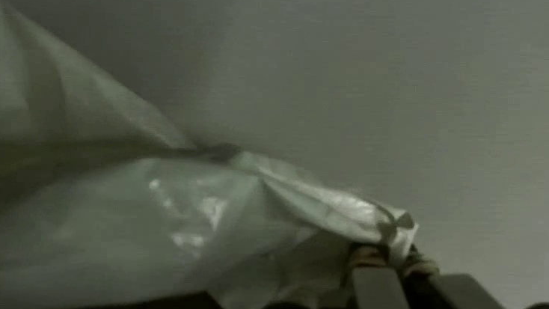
Tell me if the spot at [249, 221] is nearer to the camera than 10cm.
a) No
b) Yes
Answer:
a) No
Guess how far the spot at [275, 194] is from the lens.
a) 15cm
b) 8cm
c) 30cm
Answer:
a) 15cm
Under 20cm from the camera, the spot at [410, 259]?
a) No
b) Yes
Answer:
b) Yes
Distance between the spot at [298, 144] and the spot at [275, 194] please
a) 4cm
b) 10cm
c) 6cm
d) 17cm
Answer:
c) 6cm
What distance is the spot at [146, 253] from the camera at?
a) 15cm
b) 66cm
c) 138cm
d) 32cm
Answer:
a) 15cm
dist the spot at [410, 259] to the spot at [146, 253]?
a) 7cm
b) 5cm
Answer:
a) 7cm
Estimate, in the real 3D scene, the distance from the spot at [428, 176] to the spot at [400, 180]. (in cm) No need to be exact.
Answer:
1cm.
